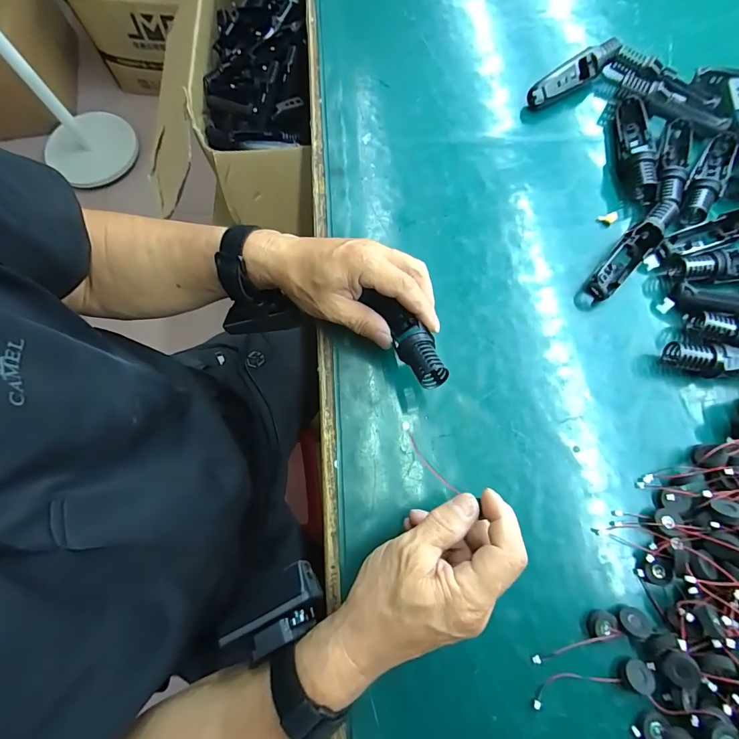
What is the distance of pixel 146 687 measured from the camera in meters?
0.269

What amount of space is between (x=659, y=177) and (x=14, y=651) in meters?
0.612

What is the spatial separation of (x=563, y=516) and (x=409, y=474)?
0.432 ft

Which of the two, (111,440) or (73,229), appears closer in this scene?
(111,440)

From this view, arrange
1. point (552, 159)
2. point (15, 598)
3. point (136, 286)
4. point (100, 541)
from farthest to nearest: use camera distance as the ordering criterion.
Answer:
1. point (552, 159)
2. point (136, 286)
3. point (100, 541)
4. point (15, 598)

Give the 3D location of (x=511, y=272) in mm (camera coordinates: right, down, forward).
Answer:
(141, -96, 402)

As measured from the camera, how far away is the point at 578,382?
0.371 metres

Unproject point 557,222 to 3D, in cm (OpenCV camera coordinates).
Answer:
(19.5, -15.2, 42.0)

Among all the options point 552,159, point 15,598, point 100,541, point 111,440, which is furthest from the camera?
point 552,159

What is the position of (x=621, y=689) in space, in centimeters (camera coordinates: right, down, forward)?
(18.7, 23.7, 30.0)

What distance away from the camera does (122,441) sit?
281mm

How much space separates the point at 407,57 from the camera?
1.636 ft

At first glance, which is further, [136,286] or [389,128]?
[389,128]

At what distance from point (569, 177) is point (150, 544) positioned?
0.514m

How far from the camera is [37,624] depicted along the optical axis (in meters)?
0.199

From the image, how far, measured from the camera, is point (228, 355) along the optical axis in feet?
1.897

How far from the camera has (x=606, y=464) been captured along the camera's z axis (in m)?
0.349

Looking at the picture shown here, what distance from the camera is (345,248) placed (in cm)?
31.7

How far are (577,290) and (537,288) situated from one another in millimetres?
43

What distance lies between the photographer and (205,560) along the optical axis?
332 mm

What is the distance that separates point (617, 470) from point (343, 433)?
238 millimetres

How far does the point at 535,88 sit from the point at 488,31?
11.6cm

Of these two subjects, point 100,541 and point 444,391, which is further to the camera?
point 444,391
